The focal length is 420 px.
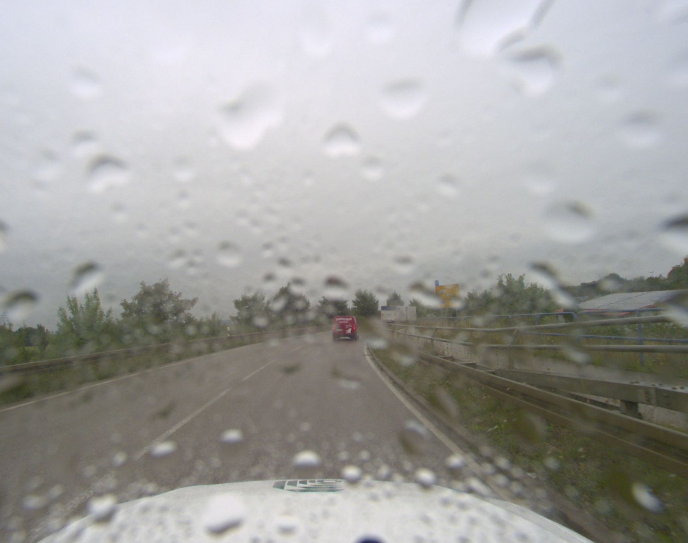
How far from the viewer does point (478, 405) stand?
6.23m

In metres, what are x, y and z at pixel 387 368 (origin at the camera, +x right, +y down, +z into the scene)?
(1.26, 2.89, 12.62)

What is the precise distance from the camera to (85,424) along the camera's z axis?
5.82 meters

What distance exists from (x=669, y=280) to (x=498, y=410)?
78.3m

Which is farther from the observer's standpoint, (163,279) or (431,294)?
(431,294)

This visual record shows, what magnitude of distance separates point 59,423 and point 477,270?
2787 inches

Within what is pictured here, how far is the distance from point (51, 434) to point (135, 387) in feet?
14.5

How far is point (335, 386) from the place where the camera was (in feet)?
31.3

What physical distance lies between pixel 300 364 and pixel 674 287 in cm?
7181

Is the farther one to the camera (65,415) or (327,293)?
(327,293)

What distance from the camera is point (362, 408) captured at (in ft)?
23.5

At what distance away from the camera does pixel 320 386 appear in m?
9.69

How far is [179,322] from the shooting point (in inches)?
976

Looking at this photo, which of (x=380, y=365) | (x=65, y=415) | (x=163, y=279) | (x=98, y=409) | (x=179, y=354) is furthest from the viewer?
(x=163, y=279)

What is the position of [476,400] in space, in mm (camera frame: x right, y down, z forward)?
(1934, 1899, 6299)

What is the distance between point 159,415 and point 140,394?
95.3 inches

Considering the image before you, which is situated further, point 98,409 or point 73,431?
point 98,409

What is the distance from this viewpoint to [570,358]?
427 inches

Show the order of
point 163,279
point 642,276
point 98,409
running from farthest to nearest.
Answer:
1. point 642,276
2. point 163,279
3. point 98,409

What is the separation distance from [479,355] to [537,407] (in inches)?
173

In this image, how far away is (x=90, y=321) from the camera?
19.3 metres

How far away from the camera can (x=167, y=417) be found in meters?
6.38

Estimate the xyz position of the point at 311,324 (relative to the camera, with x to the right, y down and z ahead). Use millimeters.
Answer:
(-5204, 7919, 63114)
